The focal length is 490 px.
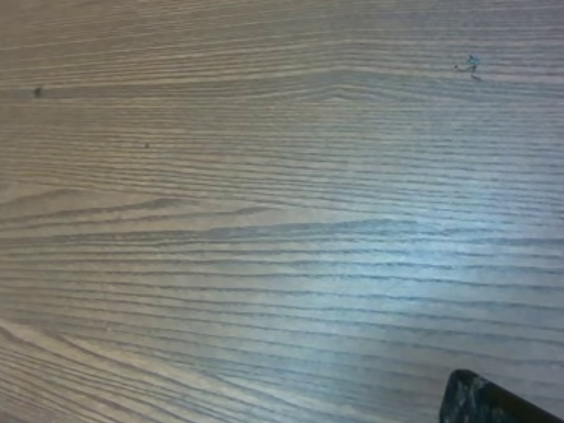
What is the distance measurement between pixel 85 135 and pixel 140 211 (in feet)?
0.298

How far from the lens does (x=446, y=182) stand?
32.3 cm

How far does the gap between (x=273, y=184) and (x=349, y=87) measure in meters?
0.085

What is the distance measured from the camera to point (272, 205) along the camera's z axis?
0.349 metres

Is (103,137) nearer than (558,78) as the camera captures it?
No

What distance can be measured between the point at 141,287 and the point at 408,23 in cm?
26.6

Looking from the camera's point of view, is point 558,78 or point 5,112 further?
point 5,112

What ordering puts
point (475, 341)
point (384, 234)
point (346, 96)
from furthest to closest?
point (346, 96), point (384, 234), point (475, 341)

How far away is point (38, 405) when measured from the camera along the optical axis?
368 mm

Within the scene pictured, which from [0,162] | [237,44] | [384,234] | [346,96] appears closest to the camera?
[384,234]

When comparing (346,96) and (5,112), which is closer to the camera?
(346,96)

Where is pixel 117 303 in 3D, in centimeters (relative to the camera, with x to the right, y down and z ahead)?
(-12.7, 7.2, 36.6)

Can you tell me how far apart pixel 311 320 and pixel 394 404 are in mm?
69

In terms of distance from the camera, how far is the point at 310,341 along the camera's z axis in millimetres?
326

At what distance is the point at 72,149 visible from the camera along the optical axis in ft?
1.327

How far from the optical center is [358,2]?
0.361m

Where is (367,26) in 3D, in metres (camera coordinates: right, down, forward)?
(0.058, -0.129, 0.355)

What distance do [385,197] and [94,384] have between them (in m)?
0.254

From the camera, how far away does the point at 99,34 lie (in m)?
0.419

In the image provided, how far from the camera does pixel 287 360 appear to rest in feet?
1.075

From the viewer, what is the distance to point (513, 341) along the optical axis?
0.982ft

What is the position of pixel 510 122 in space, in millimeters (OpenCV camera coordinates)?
(136, -54, 321)

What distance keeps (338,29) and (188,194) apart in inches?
6.34
